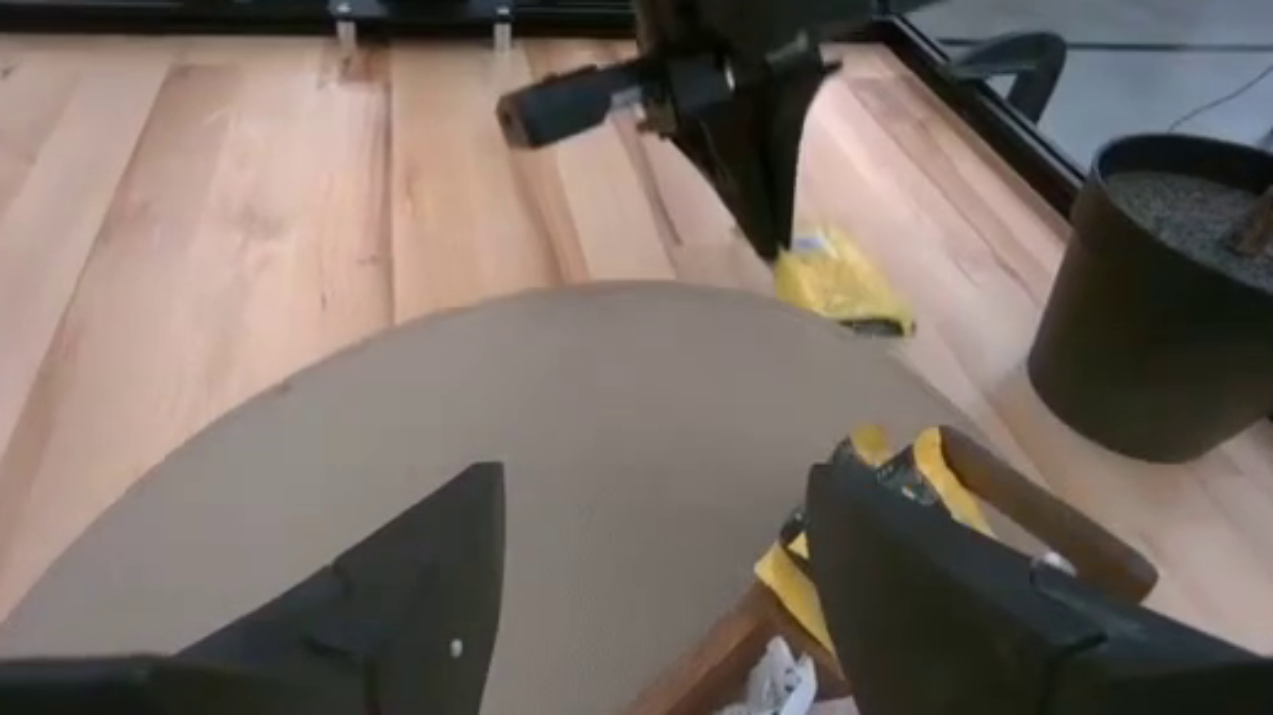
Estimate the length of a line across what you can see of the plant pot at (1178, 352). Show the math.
Physical span ~ 11.7 cm
Edge pixels: (1095, 163), (1250, 423)
Apparent span = sqrt((1250 - 1095)**2 + (423 - 163)**2) = 303 px
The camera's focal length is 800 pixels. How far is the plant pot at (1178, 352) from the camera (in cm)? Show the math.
Distance from the camera = focal length * physical span / apparent span = 800 * 11.7 / 303 = 30.9 cm
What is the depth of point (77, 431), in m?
0.296
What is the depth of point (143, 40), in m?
0.527
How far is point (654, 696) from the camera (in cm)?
19.6
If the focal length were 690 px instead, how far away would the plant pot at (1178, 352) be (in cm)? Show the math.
Distance from the camera = focal length * physical span / apparent span = 690 * 11.7 / 303 = 26.6 cm
